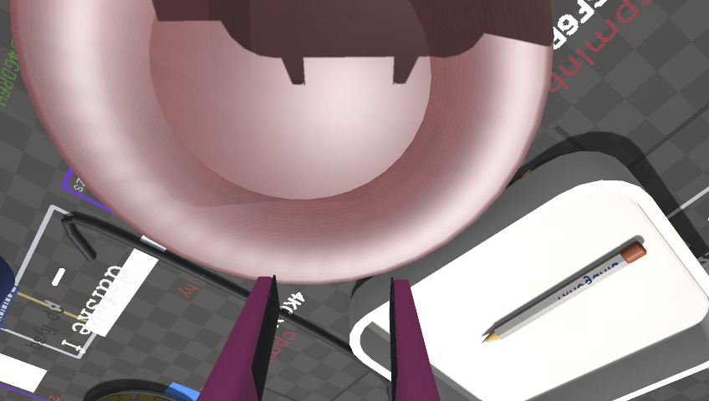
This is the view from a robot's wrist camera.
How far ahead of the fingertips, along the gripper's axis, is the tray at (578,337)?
9 centimetres

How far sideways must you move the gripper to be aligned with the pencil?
12 centimetres right

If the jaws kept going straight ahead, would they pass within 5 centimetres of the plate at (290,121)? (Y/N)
Y

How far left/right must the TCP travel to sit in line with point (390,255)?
2 centimetres right

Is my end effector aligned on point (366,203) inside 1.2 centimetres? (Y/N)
N

